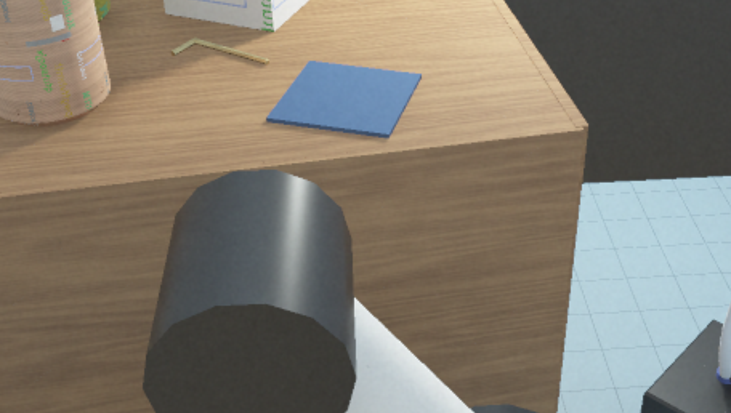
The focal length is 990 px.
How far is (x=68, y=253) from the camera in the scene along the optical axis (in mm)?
558

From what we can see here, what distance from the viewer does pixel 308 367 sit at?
14.97 inches

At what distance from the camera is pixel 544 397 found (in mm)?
694

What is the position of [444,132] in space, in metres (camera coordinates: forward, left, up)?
(0.570, -0.046, 0.043)

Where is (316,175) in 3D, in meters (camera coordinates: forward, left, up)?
(0.555, 0.027, 0.017)

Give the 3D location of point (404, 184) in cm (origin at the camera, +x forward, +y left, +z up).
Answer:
(56.9, -2.3, 1.2)

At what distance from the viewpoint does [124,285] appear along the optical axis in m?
0.58

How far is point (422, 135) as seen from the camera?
568 mm

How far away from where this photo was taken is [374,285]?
60.9 cm

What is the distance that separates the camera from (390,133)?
1.860 feet

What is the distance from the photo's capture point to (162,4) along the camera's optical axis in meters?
0.72

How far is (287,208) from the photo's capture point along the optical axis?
0.41 meters
